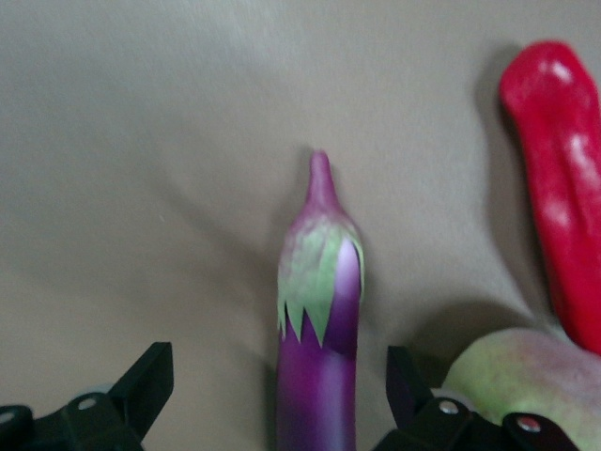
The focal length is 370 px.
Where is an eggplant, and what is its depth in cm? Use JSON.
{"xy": [319, 356], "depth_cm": 14.5}
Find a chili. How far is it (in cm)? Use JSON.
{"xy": [559, 217], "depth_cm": 14.6}
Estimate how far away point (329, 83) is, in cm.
16.0
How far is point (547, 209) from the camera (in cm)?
14.8
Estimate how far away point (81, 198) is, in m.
0.181
